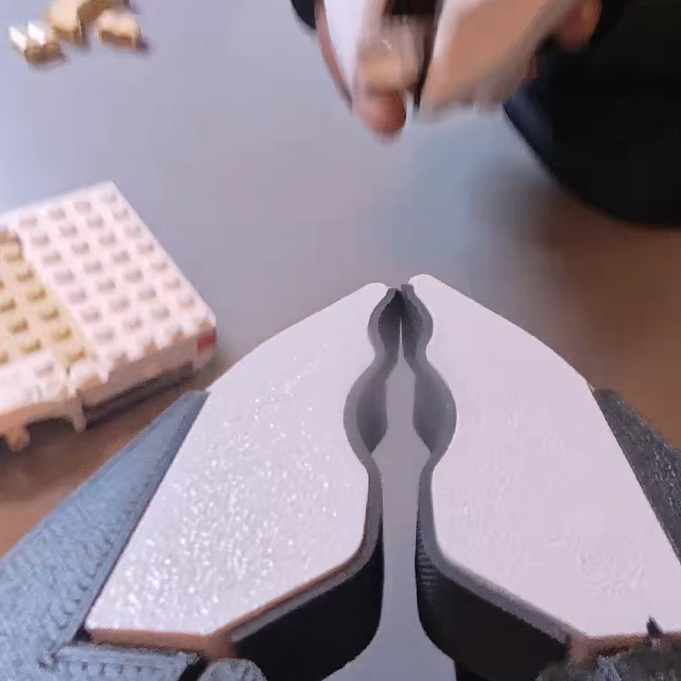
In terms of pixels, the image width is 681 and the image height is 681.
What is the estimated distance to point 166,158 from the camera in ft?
0.861

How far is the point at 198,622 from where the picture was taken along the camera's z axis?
0.219 feet

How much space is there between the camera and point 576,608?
65 mm

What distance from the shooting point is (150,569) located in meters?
0.072

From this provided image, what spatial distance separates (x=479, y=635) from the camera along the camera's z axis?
6.9 cm

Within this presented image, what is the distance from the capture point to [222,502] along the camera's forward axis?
0.079 m
